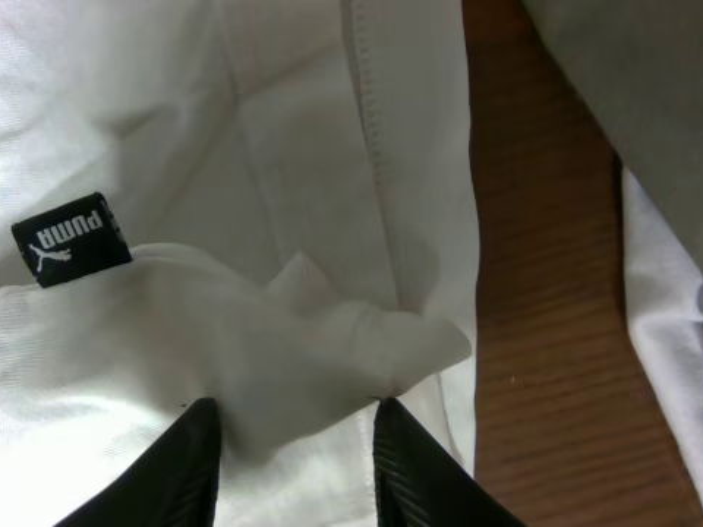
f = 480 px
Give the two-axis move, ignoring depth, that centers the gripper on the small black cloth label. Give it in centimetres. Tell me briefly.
5.0cm left and 3.1cm up should do it.
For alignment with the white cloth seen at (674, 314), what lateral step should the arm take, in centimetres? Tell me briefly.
I'd say 9.1cm right.
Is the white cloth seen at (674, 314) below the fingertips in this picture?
No.
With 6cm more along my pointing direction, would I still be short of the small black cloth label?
no
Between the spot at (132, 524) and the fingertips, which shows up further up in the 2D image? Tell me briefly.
In the 2D image, the fingertips appear further up.
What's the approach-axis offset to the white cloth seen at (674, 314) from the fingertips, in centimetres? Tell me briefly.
Around 2.7cm forward.
